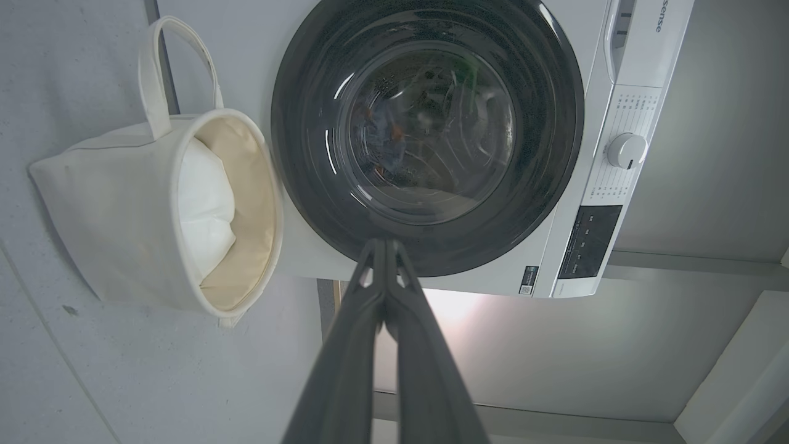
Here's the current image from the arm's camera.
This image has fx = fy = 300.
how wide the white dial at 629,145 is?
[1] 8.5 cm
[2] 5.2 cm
[2]
